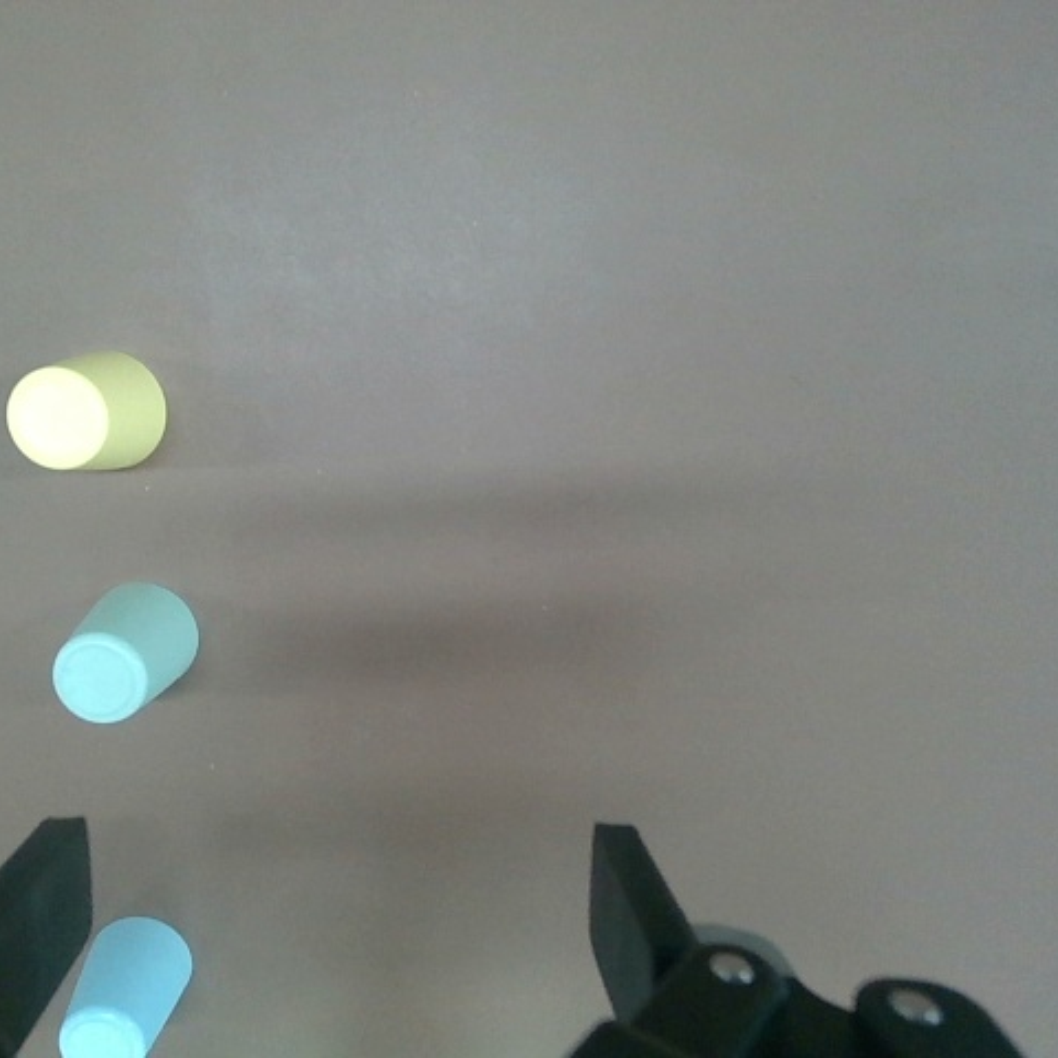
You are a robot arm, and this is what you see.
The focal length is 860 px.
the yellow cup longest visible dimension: 97mm.
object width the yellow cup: 66mm.
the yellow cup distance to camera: 466mm.
